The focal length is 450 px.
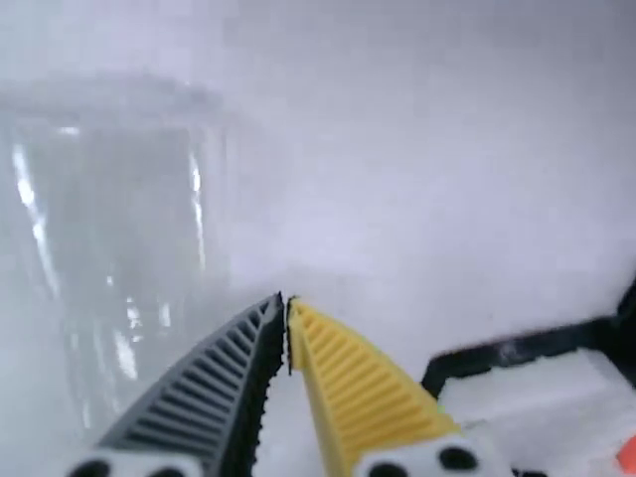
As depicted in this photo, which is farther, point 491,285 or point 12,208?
point 491,285

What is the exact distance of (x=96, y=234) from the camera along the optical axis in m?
0.130

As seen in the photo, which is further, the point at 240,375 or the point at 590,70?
the point at 590,70

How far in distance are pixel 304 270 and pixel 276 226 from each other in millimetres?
19

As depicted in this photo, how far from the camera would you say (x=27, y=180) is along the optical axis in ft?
0.401

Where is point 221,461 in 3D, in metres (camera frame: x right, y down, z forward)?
(-0.017, 0.037, 0.077)

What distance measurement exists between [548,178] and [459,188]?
1.28 inches

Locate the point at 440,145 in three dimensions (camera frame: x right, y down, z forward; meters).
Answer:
(0.037, -0.029, 0.137)

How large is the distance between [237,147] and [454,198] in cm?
7.1

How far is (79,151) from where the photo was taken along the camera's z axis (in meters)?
0.119

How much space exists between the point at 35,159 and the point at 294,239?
0.075 m

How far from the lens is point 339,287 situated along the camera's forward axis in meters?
0.156

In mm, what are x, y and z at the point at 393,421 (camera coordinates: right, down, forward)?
(15, 35, 89)

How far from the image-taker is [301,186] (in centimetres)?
13.5

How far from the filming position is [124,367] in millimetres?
156

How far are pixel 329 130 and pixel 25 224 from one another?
9.1cm

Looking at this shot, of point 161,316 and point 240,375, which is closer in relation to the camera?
point 240,375

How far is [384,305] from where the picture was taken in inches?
6.40

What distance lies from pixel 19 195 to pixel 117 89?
4.0cm

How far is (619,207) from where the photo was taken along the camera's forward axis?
163 mm

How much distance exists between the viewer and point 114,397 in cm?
16.4
